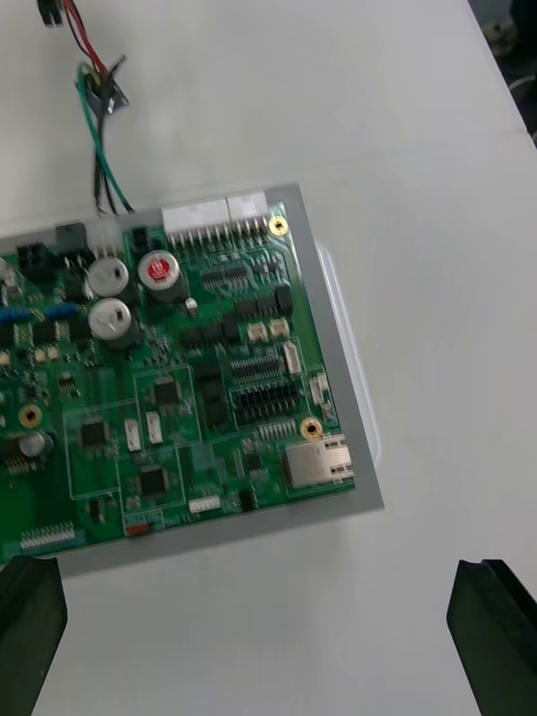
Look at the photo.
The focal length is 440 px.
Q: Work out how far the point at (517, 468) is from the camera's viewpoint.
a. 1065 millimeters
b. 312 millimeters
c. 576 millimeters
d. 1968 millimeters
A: b. 312 millimeters
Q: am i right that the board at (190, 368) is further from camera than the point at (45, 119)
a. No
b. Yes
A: a. No
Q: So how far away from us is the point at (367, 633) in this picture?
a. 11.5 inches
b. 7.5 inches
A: a. 11.5 inches
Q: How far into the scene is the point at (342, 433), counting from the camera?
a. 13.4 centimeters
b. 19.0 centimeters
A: b. 19.0 centimeters
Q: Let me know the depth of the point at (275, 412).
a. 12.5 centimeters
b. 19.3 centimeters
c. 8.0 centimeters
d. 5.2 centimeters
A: b. 19.3 centimeters
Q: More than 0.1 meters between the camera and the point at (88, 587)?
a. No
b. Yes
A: b. Yes
